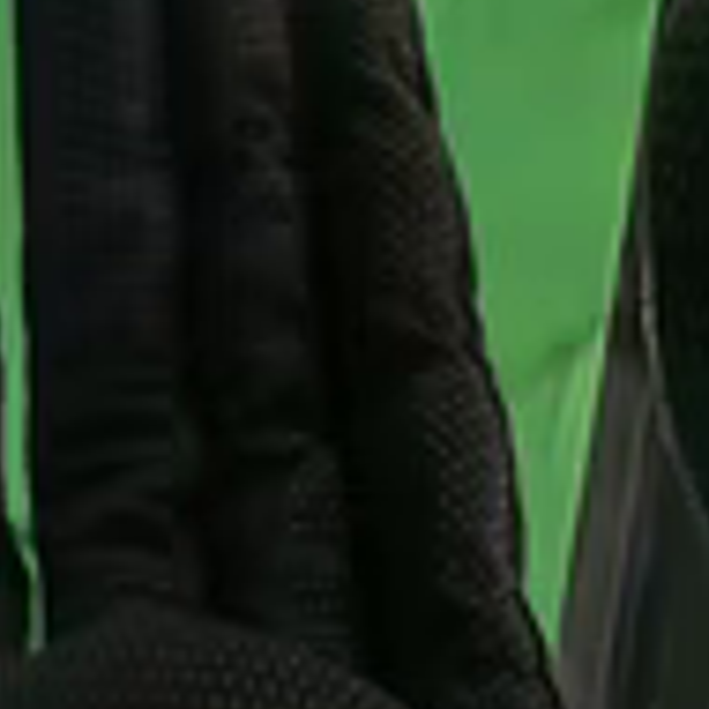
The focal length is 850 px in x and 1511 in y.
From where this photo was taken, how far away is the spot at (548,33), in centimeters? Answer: 177.3 cm from the camera.
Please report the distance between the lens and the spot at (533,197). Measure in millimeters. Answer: Looks like 1793 mm.
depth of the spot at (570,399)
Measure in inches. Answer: Estimated at 72.8 in.
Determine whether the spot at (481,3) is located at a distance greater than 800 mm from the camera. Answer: yep
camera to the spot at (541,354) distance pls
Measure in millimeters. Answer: The camera is 1826 mm from the spot at (541,354).
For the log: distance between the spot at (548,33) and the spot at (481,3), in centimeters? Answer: Straight line: 14.1 cm.
